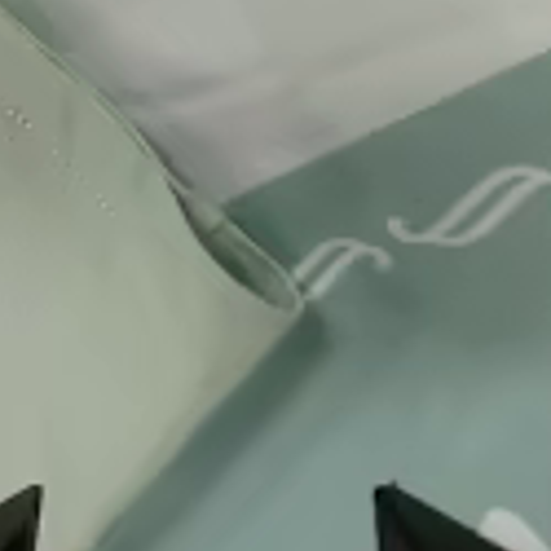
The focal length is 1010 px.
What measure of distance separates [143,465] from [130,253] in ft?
0.172

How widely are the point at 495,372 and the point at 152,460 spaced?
0.283ft

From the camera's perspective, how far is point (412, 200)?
18.5cm

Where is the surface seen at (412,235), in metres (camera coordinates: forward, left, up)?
(0.187, -0.025, 0.007)

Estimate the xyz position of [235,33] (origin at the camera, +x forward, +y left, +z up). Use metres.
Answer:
(0.190, 0.007, 0.045)

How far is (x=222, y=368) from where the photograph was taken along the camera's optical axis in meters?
0.214

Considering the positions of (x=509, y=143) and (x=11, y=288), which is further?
(x=11, y=288)

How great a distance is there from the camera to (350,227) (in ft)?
0.632

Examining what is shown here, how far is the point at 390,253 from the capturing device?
0.626 ft

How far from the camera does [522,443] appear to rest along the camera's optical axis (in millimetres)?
190

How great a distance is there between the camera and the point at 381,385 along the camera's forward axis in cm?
20.3

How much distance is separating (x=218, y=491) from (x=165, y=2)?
0.360ft

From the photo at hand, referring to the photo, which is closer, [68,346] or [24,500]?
[24,500]

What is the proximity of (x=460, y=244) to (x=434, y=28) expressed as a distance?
3.7cm

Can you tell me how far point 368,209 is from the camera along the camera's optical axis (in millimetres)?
190

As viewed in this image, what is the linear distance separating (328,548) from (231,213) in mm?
79

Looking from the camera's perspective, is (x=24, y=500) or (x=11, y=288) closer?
(x=24, y=500)

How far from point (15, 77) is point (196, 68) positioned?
4.5 centimetres

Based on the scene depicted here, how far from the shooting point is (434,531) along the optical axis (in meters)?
0.171

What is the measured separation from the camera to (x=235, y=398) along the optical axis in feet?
0.711

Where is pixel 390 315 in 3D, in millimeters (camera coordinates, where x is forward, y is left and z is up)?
(196, -22, -8)
